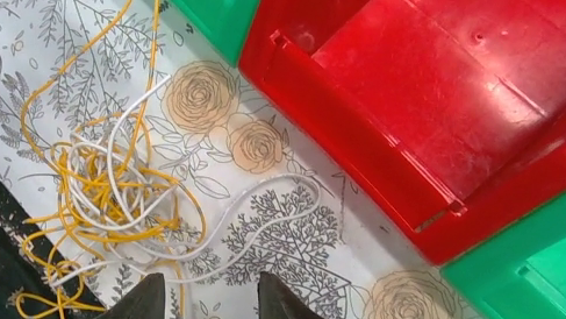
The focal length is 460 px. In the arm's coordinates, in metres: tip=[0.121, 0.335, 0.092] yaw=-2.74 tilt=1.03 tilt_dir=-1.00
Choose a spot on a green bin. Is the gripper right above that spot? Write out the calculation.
Green bin: pixel (523, 278)
Where the gripper would land: (254, 286)
Error right in the image ≈ 0.100 m
Error up in the image ≈ 0.003 m
Image right, in the arm's axes = (cos(yaw), sin(yaw)) = (cos(-2.74), sin(-2.74)) = (-0.920, -0.391)
Image up, in the arm's axes = (-sin(yaw), cos(yaw)) = (0.391, -0.920)
Move = error right * image right + error up * image up = 0.100 * (-0.920, -0.391) + 0.003 * (0.391, -0.920) = (-0.091, -0.042) m
Goal = tip + move = (0.121, 0.335) + (-0.091, -0.042) = (0.030, 0.293) m
Length of the move = sqrt((-0.091)^2 + (-0.042)^2) = 0.100 m
Lined up (within 0.02 m)? 0.100 >= 0.02, so no
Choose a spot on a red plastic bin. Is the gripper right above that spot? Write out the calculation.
Red plastic bin: pixel (428, 61)
Where the gripper would land: (254, 286)
Error right in the image ≈ 0.083 m
Error up in the image ≈ 0.103 m
Image right, in the arm's axes = (cos(yaw), sin(yaw)) = (cos(-2.74), sin(-2.74)) = (-0.920, -0.391)
Image up, in the arm's axes = (-sin(yaw), cos(yaw)) = (0.391, -0.920)
Move = error right * image right + error up * image up = 0.083 * (-0.920, -0.391) + 0.103 * (0.391, -0.920) = (-0.036, -0.127) m
Goal = tip + move = (0.121, 0.335) + (-0.036, -0.127) = (0.085, 0.208) m
Length of the move = sqrt((-0.036)^2 + (-0.127)^2) = 0.132 m
Lined up (within 0.02 m)? 0.132 >= 0.02, so no
